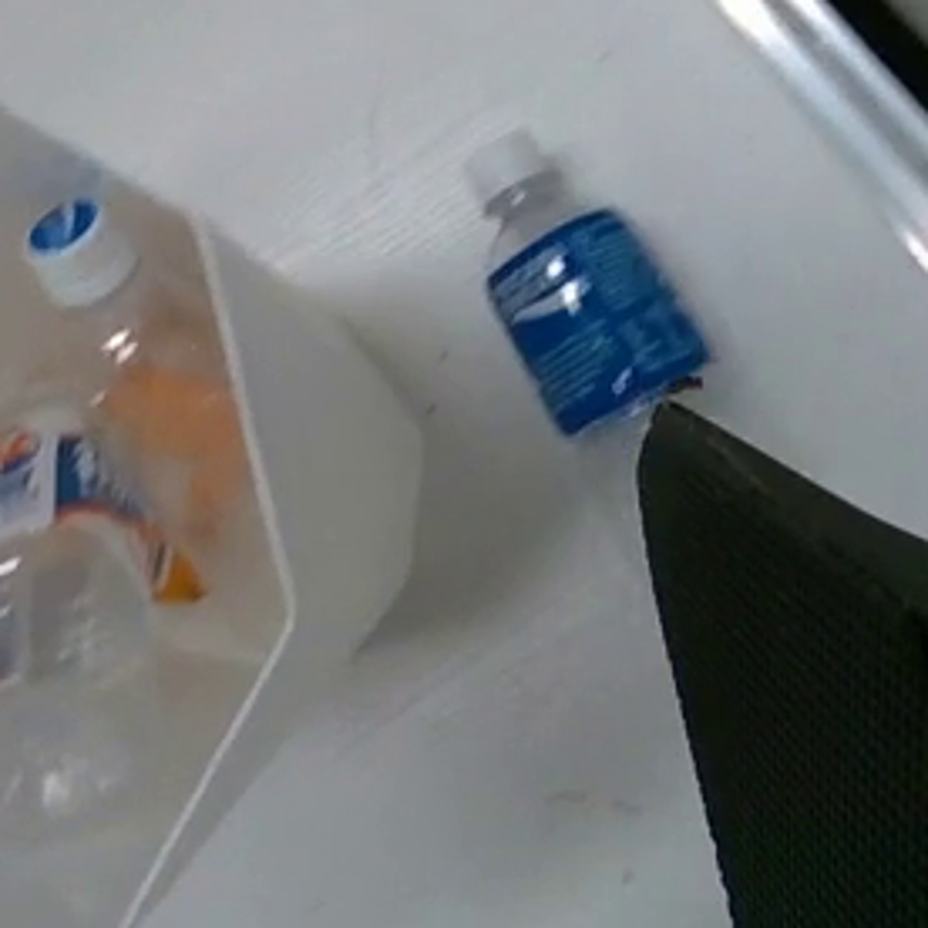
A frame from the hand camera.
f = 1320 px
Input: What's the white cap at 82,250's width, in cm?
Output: About 3 cm
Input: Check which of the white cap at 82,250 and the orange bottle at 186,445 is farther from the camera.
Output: The orange bottle
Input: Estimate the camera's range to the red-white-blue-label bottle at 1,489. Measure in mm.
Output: About 438 mm
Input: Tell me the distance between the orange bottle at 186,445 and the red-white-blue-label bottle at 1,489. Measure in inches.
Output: About 4 in
